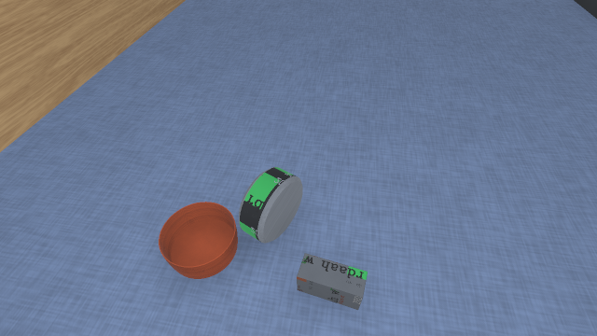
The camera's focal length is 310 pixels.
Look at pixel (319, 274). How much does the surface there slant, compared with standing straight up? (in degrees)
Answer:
90
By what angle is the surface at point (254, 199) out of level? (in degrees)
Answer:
35
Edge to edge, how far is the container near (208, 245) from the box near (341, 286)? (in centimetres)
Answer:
8.0
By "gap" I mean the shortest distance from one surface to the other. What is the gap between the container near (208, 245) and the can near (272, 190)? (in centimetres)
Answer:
0.6
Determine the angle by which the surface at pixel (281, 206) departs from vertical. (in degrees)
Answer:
0
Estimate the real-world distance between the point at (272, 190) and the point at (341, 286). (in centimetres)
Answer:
11.7
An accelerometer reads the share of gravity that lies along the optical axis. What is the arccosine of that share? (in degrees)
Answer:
44
